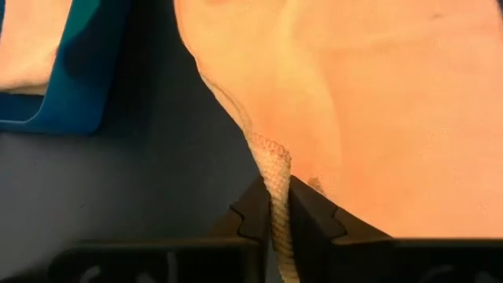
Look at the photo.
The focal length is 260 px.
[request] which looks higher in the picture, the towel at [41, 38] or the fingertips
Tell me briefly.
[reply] The towel at [41, 38] is higher in the picture.
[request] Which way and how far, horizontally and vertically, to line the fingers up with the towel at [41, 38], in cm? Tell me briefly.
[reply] Jog 23.4 centimetres left and 6.9 centimetres up.
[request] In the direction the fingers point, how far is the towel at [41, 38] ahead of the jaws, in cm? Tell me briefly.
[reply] Around 19.0 centimetres forward.
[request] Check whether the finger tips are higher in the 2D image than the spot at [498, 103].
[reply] No.
